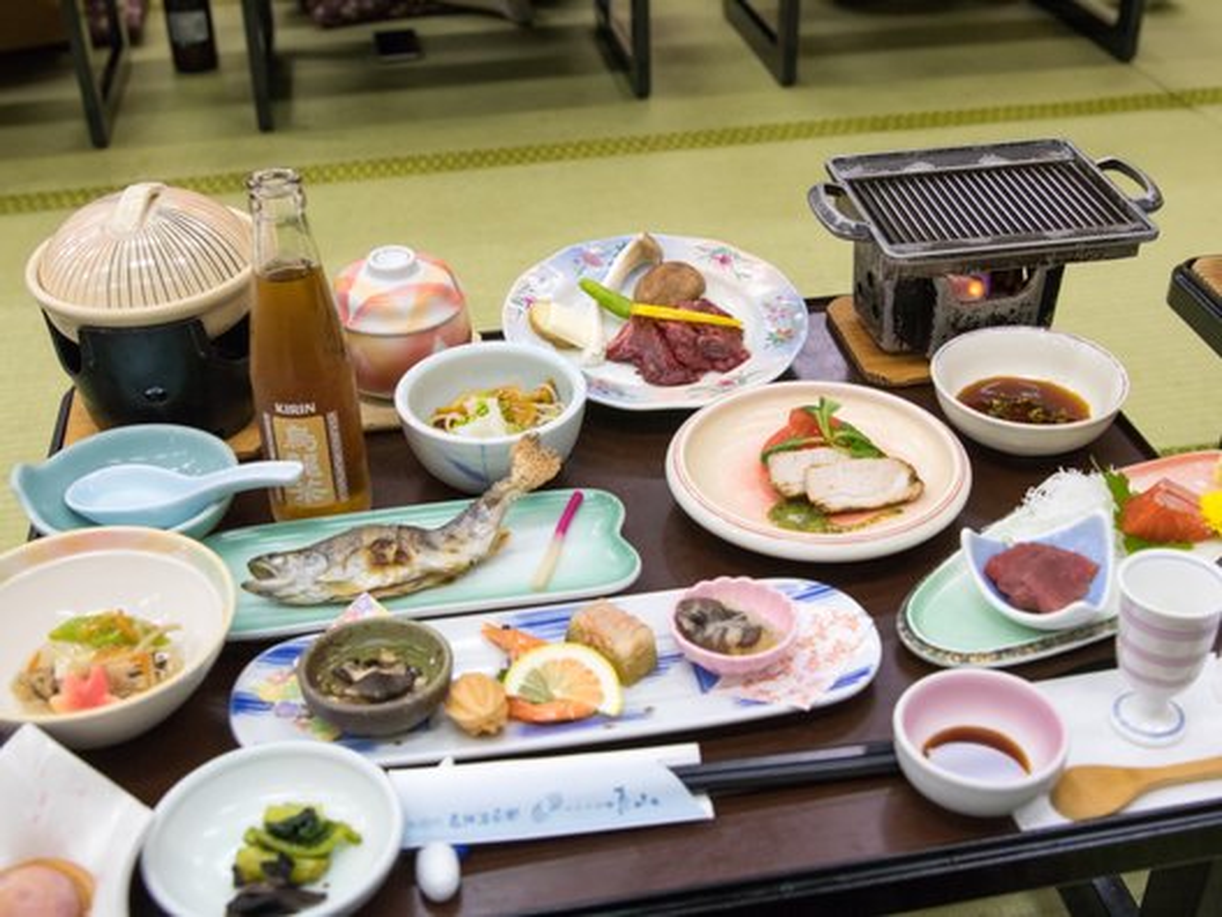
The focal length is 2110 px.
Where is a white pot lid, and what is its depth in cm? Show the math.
Location: (144, 251)
Edges: (38, 269), (251, 232)
Size in pixels = √((251 - 38)² + (269 - 232)²) = 216 px
Real size ≈ 13.3 cm
Depth = focal length × real size / size in pixels = 2110 × 13.3 / 216 = 129.9 cm
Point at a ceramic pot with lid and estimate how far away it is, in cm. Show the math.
Location: (151, 306)
Edges: (109, 195), (197, 427)
Size in pixels = √((197 - 109)² + (427 - 195)²) = 248 px
Real size ≈ 15.3 cm
Depth = focal length × real size / size in pixels = 2110 × 15.3 / 248 = 130.2 cm
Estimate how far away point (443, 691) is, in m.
1.117
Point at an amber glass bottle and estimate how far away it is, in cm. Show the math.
Location: (299, 360)
Edges: (271, 170), (327, 512)
Size in pixels = √((327 - 271)² + (512 - 170)²) = 347 px
Real size ≈ 20.2 cm
Depth = focal length × real size / size in pixels = 2110 × 20.2 / 347 = 122.8 cm
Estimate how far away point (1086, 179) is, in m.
1.474
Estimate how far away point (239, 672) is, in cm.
117.5
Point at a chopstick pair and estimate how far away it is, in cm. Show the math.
Location: (790, 767)
Edges: (681, 779), (894, 758)
Size in pixels = √((894 - 681)² + (779 - 758)²) = 214 px
Real size ≈ 11.1 cm
Depth = focal length × real size / size in pixels = 2110 × 11.1 / 214 = 109.4 cm
